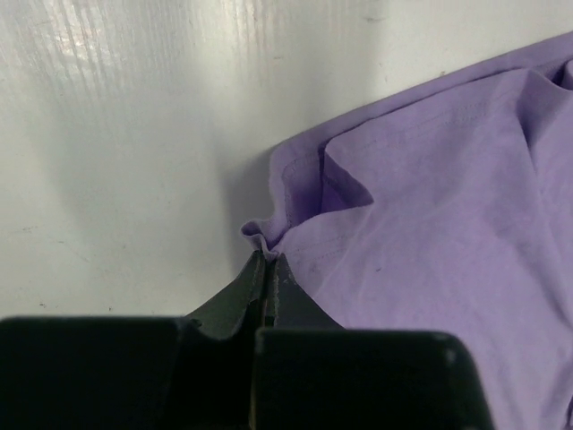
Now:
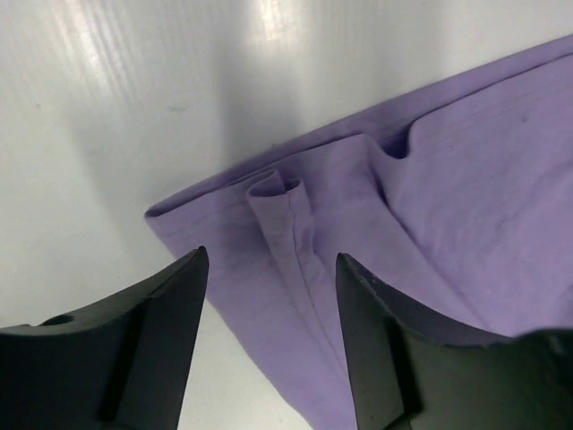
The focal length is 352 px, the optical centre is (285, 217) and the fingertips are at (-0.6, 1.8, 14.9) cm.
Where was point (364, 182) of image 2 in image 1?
[515, 119]
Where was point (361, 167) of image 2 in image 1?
[513, 104]
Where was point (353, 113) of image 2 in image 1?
[519, 47]
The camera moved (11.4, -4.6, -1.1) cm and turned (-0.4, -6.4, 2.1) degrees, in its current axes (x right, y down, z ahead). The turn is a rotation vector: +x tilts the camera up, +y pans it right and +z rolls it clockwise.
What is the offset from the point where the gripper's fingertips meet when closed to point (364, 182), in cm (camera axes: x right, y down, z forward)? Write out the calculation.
Same point in image 1: (515, 119)
Lens distortion: small
Corrected for the turn = (515, 119) rotated by (0.4, 6.4, -2.1) degrees = (572, 98)
Shift in x = 572 - 364 = 208 px
Pixels from centre = 572 - 285 = 287 px
Depth = (focal length * move right - pixels from centre * move ahead) / shift = (352 * 11.4 - 287 * (-1.1)) / 208 = (4012.8 - (-315.7)) / 208 = 4328.5 / 208 = 20.8 cm
Right of the camera = (x - centre x) * depth / focal length = (364 - 285) * 20.8 / 352 = 4.7 cm
Down from the camera = (y - centre y) * depth / focal length = (182 - 217) * 20.8 / 352 = -2.1 cm
From the fingertips = (right, down, depth) - fingertips = (4.7, -2.1, 20.8) - (-0.6, 1.8, 14.9) = (5.3, -3.9, 5.9) cm
Between the fingers? no
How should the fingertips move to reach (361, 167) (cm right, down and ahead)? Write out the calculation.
Same point in image 1: (513, 104)
Lens distortion: small
Corrected for the turn = (513, 104) rotated by (0.4, 6.4, -2.1) degrees = (569, 82)
Shift in x = 569 - 361 = 208 px
Pixels from centre = 569 - 285 = 284 px
Depth = (focal length * move right - pixels from centre * move ahead) / shift = (352 * 11.4 - 284 * (-1.1)) / 208 = (4012.8 - (-312.4)) / 208 = 4325.2 / 208 = 20.8 cm
Right of the camera = (x - centre x) * depth / focal length = (361 - 285) * 20.8 / 352 = 4.5 cm
Down from the camera = (y - centre y) * depth / focal length = (167 - 217) * 20.8 / 352 = -3.0 cm
From the fingertips = (right, down, depth) - fingertips = (4.5, -3.0, 20.8) - (-0.6, 1.8, 14.9) = (5.1, -4.8, 5.9) cm
Between the fingers? no
